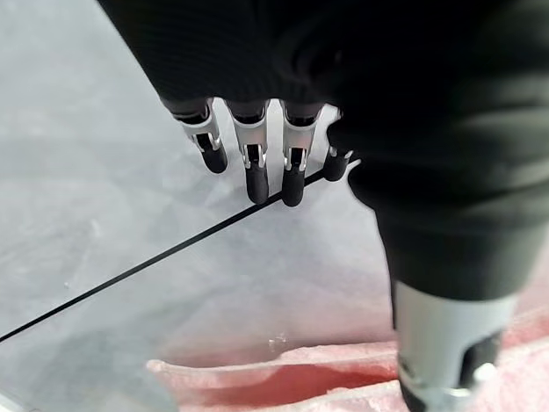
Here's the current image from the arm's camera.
Q1. closer to camera: the spot at (280, 337) or the spot at (97, 162)?
A1. The spot at (97, 162)

Q2. what depth is the spot at (206, 249) at
Answer in centimetres.
A2. 25.2 cm

Q3. Depth reading at the spot at (482, 353), in centimetres?
A3. 6.7 cm

Q4. distance camera the spot at (166, 200)
Answer in centimetres.
A4. 23.1 cm

Q5. I'd like to know which is nearer the camera: the spot at (24, 239) or the spot at (488, 319).
A5. The spot at (488, 319)

Q6. what is distance between the spot at (166, 200) and the spot at (24, 239)
Answer in centimetres.
A6. 14.4 cm

